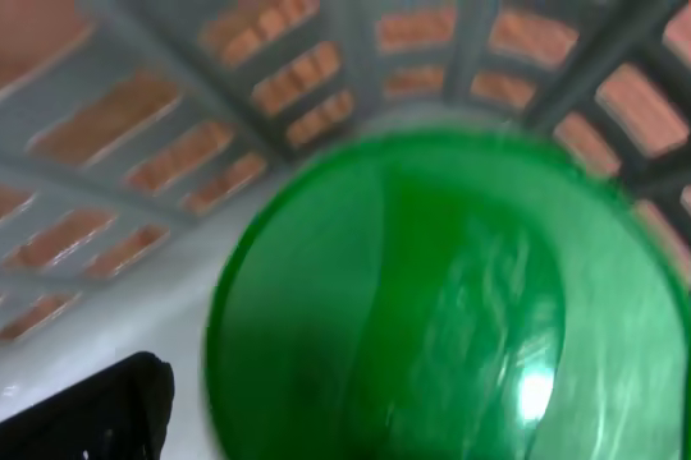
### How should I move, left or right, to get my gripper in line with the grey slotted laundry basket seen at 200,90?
Confirmed: left.

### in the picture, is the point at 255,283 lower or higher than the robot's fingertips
In the picture, the point at 255,283 appears higher than the robot's fingertips.

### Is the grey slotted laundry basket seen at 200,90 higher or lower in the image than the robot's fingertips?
The grey slotted laundry basket seen at 200,90 is higher in the image.

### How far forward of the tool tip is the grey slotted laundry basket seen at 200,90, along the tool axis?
It's 1.5 centimetres.

